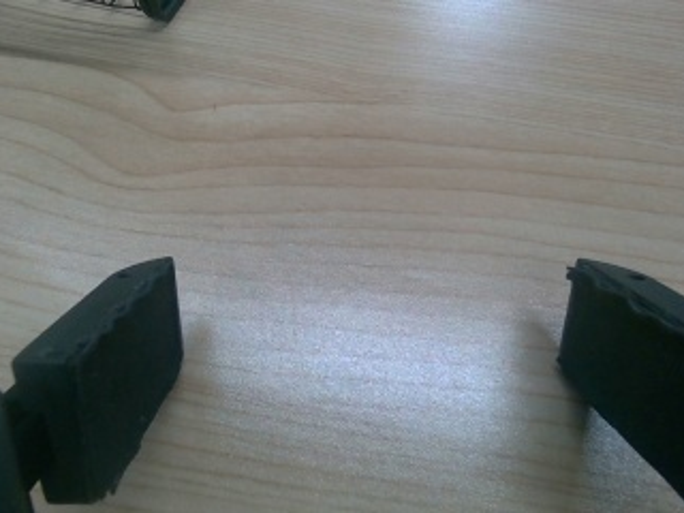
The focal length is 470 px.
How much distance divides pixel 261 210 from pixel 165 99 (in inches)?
2.02

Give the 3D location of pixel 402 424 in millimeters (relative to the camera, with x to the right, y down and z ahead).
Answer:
(13, 35, 98)

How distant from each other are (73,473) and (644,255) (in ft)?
0.426

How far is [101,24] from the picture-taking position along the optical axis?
6.09 inches

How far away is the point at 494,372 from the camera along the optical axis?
104mm

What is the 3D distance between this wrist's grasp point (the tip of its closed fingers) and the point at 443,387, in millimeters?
28

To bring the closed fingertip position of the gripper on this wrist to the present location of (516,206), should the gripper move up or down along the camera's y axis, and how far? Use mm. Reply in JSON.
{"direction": "up", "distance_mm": 22}

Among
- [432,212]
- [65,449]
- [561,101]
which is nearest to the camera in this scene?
[65,449]

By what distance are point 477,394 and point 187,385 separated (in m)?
0.063

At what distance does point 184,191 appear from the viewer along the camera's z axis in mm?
124

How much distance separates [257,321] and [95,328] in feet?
0.153

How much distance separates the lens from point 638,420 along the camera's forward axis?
0.242 ft

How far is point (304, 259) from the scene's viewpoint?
11.5 centimetres

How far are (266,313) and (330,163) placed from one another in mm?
47

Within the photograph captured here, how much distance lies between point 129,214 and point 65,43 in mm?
76

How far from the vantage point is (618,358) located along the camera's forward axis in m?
0.077

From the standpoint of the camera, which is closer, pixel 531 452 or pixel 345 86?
pixel 531 452

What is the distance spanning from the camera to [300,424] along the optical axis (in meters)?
0.097

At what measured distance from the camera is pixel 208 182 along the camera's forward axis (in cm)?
12.5

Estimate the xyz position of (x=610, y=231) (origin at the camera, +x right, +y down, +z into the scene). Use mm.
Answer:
(69, -6, 121)

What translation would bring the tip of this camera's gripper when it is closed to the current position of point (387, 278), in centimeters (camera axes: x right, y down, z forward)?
(0.5, -0.3, 0.1)

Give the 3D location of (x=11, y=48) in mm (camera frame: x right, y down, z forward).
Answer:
(-108, -68, 148)

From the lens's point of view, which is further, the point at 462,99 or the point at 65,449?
the point at 462,99

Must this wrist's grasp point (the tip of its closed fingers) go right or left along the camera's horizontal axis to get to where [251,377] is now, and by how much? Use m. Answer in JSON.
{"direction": "left", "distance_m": 0.026}

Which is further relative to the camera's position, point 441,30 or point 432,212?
point 441,30

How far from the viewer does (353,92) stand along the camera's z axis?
142 mm

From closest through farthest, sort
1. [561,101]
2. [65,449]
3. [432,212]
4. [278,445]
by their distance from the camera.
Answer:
[65,449], [278,445], [432,212], [561,101]
